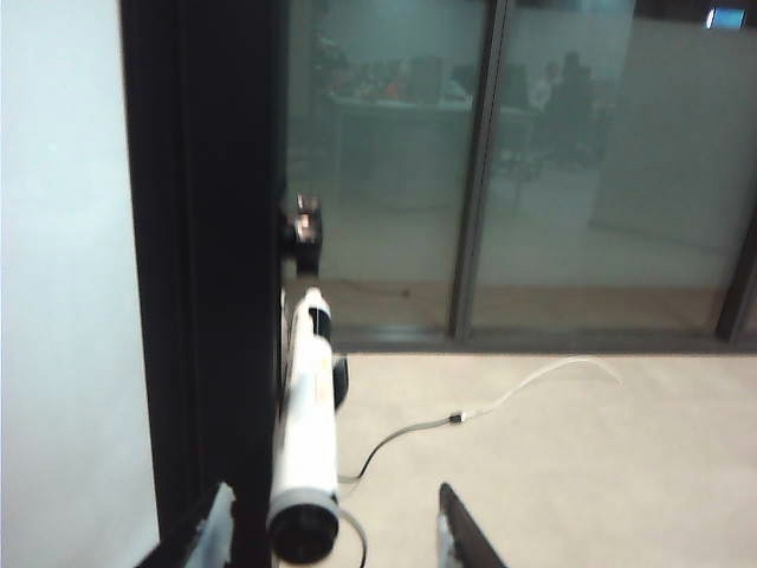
**Question:** Find the distance between the marker pen located at <302, 414> and the camera. [centimeters] A rough figure will do.
**Answer:** 14

**Question:** Which way is the marker pen located at <302, 414>, left or right of the gripper jaws?
**Answer:** left

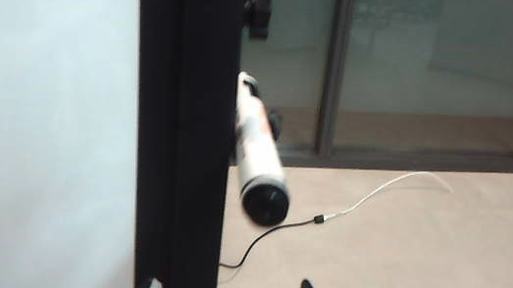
**Question:** Find the distance between the marker pen located at <259, 158> and the camera. [centimeters] A rough figure will do.
**Answer:** 15

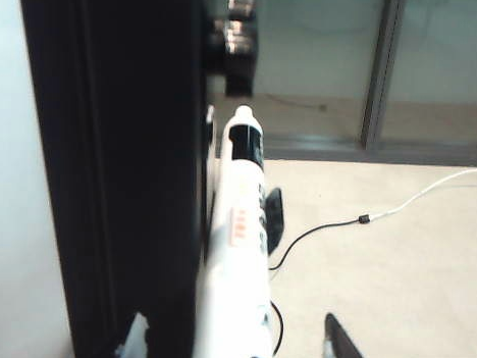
**Question:** Find the distance between the marker pen located at <234, 244> and the camera. [centimeters] A rough figure will do.
**Answer:** 11

